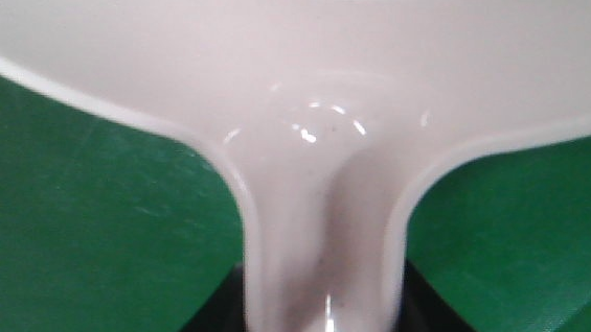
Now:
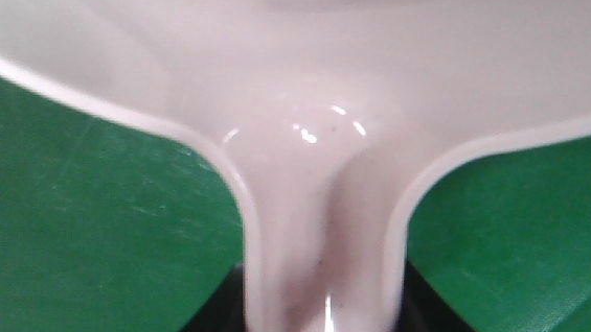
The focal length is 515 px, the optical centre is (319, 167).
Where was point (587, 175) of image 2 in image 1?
[589, 180]
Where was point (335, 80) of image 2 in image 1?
[340, 83]
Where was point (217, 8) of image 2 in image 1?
[223, 10]
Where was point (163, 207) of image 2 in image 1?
[166, 207]
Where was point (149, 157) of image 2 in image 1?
[152, 157]
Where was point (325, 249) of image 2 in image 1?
[329, 250]
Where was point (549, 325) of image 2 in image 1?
[550, 329]
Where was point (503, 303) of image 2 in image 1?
[504, 306]
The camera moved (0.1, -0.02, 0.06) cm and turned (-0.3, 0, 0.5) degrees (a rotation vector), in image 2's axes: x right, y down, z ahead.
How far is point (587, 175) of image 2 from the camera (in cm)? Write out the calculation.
Same point in image 1: (589, 180)
Lens distortion: small
Without the rotation = (589, 180) rotated by (0.3, 0, -0.5) degrees = (589, 175)
Parallax in x = 589 − 587 = 2 px, too small to triangulate
Depth by eye ≈ 16.1 cm
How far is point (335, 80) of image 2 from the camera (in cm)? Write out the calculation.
Same point in image 1: (340, 83)
Lens distortion: small
Without the rotation = (340, 83) rotated by (0.3, 0, -0.5) degrees = (339, 80)
Parallax in x = 339 − 335 = 4 px, too small to triangulate
Depth by eye ≈ 11.2 cm
